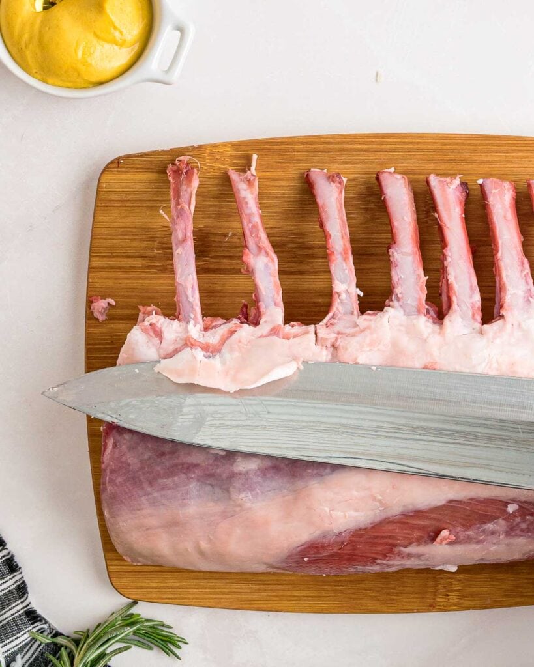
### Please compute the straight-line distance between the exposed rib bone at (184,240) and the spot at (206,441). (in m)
0.090 meters or so.

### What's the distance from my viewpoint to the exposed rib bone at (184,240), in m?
Somewhere near 0.455 meters.

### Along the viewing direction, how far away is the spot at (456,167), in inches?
18.9 inches.

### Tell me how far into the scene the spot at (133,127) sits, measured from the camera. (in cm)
49.6 centimeters.

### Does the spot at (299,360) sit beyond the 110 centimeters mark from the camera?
no

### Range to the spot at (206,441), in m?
0.436 meters, roughly.

